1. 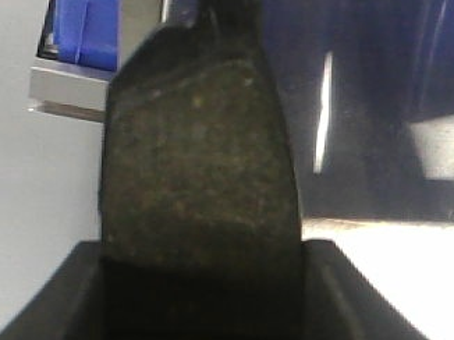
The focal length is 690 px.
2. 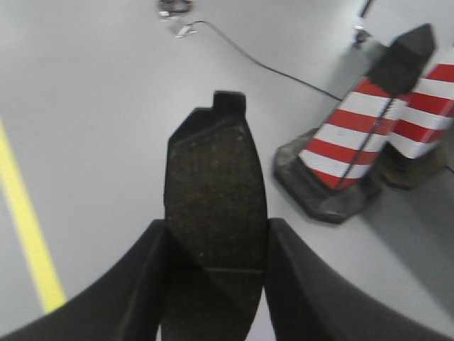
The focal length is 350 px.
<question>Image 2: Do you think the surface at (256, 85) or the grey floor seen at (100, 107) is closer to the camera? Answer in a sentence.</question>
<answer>When the surface at (256, 85) and the grey floor seen at (100, 107) are compared by distance to the camera, the closer is the grey floor seen at (100, 107).</answer>
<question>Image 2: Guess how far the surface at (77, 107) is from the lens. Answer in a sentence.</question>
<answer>As far as I can tell, the surface at (77, 107) is 1.45 m from the camera.</answer>
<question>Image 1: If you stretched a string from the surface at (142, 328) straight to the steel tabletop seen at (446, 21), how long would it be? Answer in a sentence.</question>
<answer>The surface at (142, 328) and the steel tabletop seen at (446, 21) are 0.42 m apart.</answer>
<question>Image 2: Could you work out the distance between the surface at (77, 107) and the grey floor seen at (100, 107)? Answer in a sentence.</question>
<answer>Going straight from the surface at (77, 107) to the grey floor seen at (100, 107) covers 0.09 m.</answer>
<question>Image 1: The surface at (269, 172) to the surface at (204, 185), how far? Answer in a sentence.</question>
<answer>The surface at (204, 185) lies at a distance from the surface at (269, 172) of about 0.01 m.</answer>
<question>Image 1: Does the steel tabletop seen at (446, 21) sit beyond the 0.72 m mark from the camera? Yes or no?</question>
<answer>No</answer>
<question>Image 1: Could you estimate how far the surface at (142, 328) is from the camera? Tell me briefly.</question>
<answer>The depth of the surface at (142, 328) is 0.12 m.</answer>
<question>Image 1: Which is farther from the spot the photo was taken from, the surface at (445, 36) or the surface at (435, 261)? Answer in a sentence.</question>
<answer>Comparing the surface at (445, 36) with the surface at (435, 261), the object at greater depth is the surface at (445, 36).</answer>
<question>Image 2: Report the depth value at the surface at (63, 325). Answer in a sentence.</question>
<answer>The surface at (63, 325) has a depth from the camera of 0.08 m.</answer>
